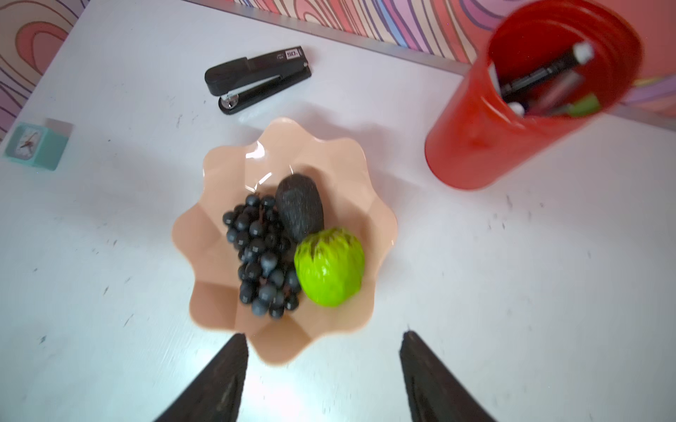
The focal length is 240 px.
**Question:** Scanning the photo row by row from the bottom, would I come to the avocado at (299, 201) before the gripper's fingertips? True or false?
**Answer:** False.

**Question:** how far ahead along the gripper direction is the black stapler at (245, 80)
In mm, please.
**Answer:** 318 mm.

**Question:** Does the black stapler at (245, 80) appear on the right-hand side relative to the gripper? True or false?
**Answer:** False.

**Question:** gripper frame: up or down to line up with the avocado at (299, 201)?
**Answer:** Down.

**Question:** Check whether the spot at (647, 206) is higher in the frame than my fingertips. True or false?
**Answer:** True.

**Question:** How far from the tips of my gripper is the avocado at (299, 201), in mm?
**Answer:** 189 mm.

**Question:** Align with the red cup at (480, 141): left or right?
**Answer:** Right.

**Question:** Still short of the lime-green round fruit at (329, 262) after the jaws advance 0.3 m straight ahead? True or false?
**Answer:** False.

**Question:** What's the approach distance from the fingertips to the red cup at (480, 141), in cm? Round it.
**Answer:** 16 cm.

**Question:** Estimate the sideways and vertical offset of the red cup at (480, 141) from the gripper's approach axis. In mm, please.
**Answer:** 146 mm to the right and 42 mm up.

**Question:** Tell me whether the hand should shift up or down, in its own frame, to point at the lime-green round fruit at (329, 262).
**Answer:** Down.

